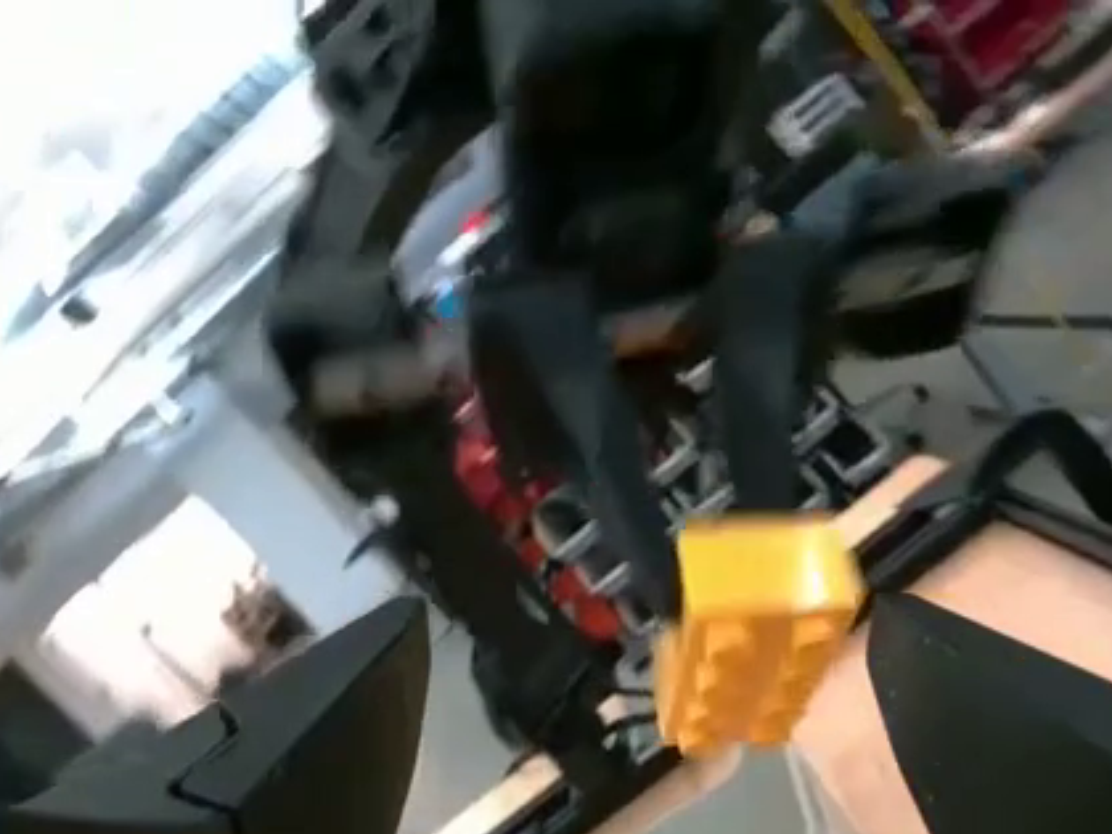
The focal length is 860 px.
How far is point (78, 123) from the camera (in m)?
3.520
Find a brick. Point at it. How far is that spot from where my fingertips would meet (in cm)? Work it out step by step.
Where the fingertips would meet: at (645, 627), depth ~ 10.9 cm
Brick: at (755, 628), depth ~ 15.4 cm
Forward = object depth - fingertip depth = 15.4 - 10.9 = 4.5 cm
Right of the fingertips ~ 2.4 cm
Down from the fingertips ~ 0.8 cm
Distance = sqrt(forward**2 + right**2 + down**2) = sqrt(4.5**2 + 2.4**2 + 0.8**2) = 5.2 cm
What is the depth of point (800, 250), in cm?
19.4
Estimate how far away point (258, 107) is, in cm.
384.8
